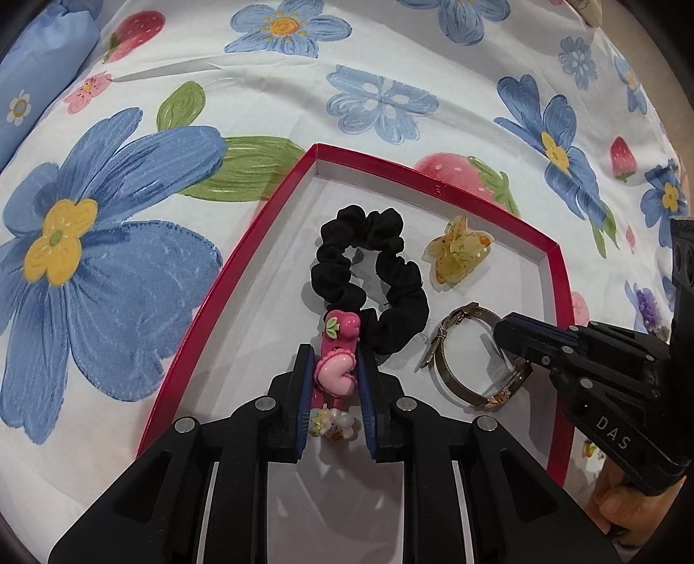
distance from the white floor at x=238, y=340 to point x=431, y=275 is roughly 0.119 m
distance from point x=210, y=430 to the black gathered-fabric scrunchie at x=369, y=278 is roughly 0.111 m
distance from point x=253, y=438 to point x=404, y=86 is roughly 0.296 m
distance from point x=468, y=182 to point x=420, y=123 is roughly 0.079 m
The distance between the lens and point x=404, y=86 is 0.206 m.
